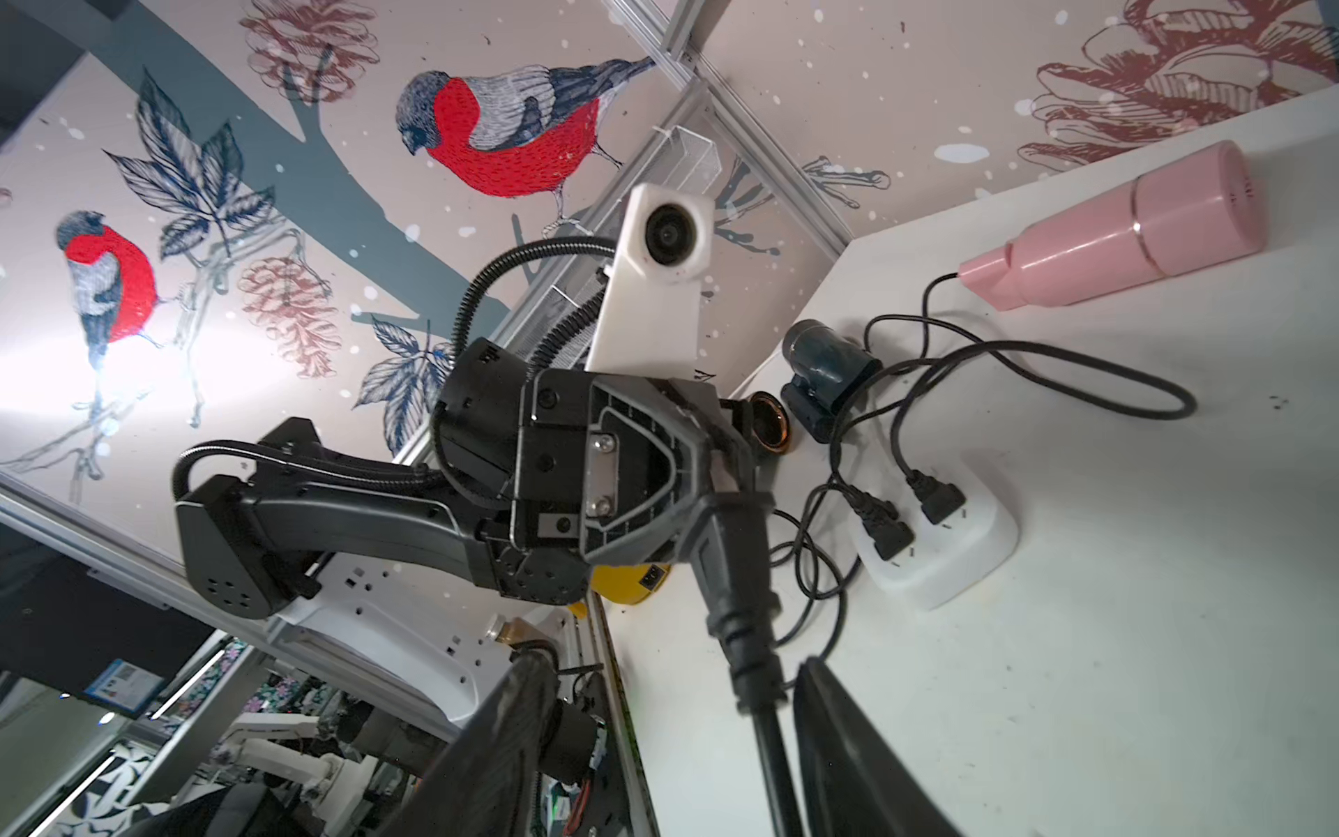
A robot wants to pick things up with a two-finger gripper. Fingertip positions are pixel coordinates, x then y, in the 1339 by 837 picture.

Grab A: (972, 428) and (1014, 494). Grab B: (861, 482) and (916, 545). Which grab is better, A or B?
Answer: B

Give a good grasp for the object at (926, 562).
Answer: [[843, 518], [895, 481]]

